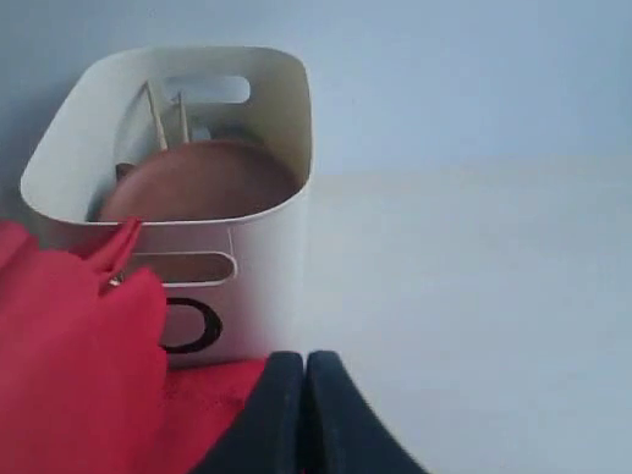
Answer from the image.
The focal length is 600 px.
Q1. Depth order question: does the cream bin located at [274, 242] come after the round brown wooden plate located at [205, 180] going away from the camera?
[1] No [2] Yes
A1. [1] No

Q2. Please report the distance between the lens and the spot at pixel [593, 395].
[1] 61 cm [2] 30 cm [3] 42 cm
A2. [3] 42 cm

Q3. I'm checking: the spot at pixel [545, 233] further than 20 cm from the camera?
[1] Yes [2] No
A3. [1] Yes

